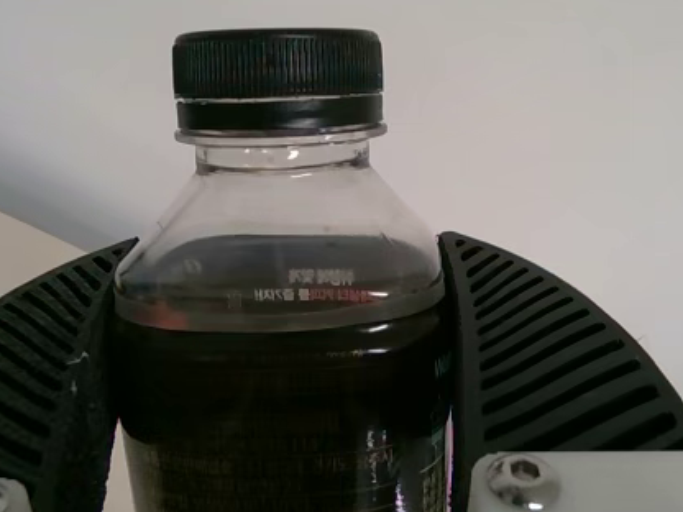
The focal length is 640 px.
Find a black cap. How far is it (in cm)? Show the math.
Position in the image: (297, 81)
Opposite edges: (277, 30), (277, 130)
Apparent size = 130 - 30 = 100 px
Actual size ≈ 1.5 cm
Distance from the camera = focal length * actual size / apparent size = 640 * 1.5 / 100 = 9.6 cm
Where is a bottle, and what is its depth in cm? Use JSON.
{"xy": [279, 343], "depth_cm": 9.2}
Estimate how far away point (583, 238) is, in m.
0.741
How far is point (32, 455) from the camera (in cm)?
7.7
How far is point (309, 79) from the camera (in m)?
0.100
